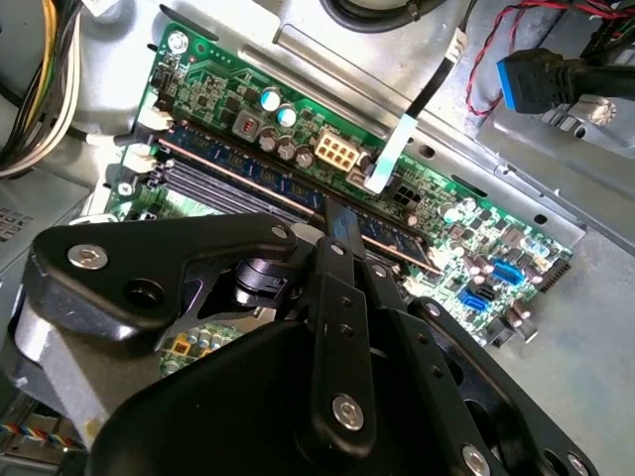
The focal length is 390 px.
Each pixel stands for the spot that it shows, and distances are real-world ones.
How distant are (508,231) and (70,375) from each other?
8.46 inches

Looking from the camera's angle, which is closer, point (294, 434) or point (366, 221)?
point (294, 434)

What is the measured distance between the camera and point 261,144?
0.172 m

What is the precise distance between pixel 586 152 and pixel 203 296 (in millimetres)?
136

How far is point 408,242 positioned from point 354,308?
11.1cm

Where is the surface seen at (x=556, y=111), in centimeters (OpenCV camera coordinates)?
(9.5, -5.0, 15.4)

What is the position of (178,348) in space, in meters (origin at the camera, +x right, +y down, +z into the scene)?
(-0.084, 0.067, 0.237)

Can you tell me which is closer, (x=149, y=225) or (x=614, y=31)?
(x=149, y=225)

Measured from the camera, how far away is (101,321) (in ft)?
0.207

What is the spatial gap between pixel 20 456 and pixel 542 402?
293 mm

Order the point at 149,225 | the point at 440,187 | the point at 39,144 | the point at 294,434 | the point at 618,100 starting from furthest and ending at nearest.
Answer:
the point at 440,187, the point at 39,144, the point at 618,100, the point at 149,225, the point at 294,434

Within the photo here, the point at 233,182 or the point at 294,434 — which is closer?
the point at 294,434

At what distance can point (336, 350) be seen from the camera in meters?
0.075

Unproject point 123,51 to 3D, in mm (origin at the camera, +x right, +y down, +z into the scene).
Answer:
(-84, -81, 170)

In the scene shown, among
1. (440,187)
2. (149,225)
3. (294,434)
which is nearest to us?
(294,434)

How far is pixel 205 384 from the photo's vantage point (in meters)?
0.063

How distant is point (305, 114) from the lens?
0.583 ft

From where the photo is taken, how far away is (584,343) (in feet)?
0.690

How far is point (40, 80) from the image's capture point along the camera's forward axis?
164mm

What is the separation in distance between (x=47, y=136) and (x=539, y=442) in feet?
0.679

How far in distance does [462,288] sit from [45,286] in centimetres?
21.9

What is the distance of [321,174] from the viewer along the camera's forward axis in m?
0.193

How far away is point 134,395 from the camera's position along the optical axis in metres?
0.059
